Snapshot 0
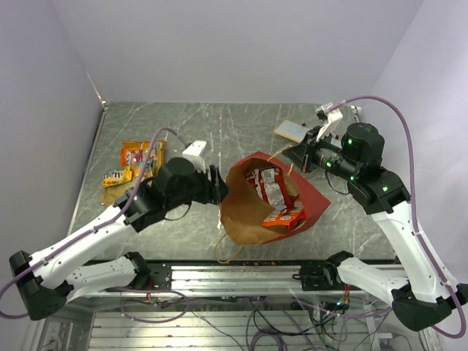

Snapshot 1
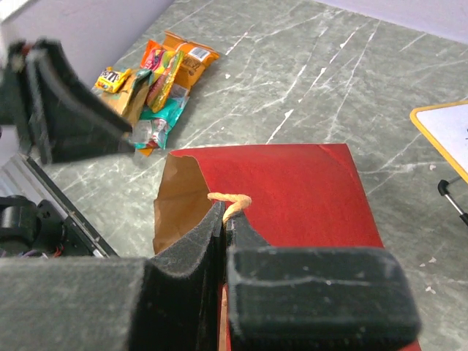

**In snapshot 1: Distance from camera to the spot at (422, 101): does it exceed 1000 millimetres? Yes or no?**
No.

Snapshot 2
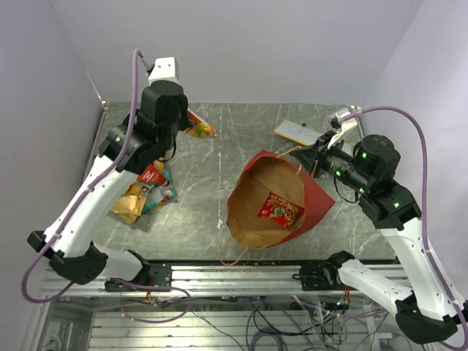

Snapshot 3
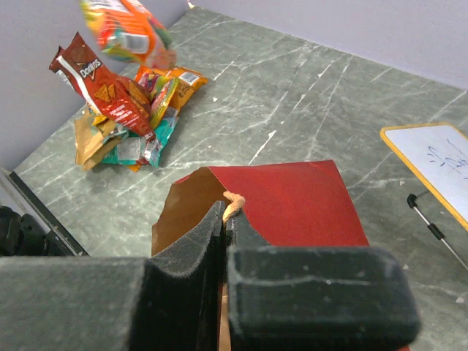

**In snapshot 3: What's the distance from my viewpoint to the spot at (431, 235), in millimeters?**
Somewhere near 457 millimetres.

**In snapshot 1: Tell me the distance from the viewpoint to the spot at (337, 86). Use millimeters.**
Its depth is about 560 millimetres.

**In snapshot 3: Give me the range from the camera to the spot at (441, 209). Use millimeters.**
It's roughly 472 millimetres from the lens.

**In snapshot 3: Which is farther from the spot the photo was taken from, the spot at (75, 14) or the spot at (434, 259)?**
The spot at (75, 14) is farther.

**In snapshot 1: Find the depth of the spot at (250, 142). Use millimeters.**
Its depth is about 565 millimetres.

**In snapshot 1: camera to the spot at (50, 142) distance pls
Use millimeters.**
It's about 265 millimetres away.

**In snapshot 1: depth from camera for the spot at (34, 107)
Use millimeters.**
250 millimetres from the camera.

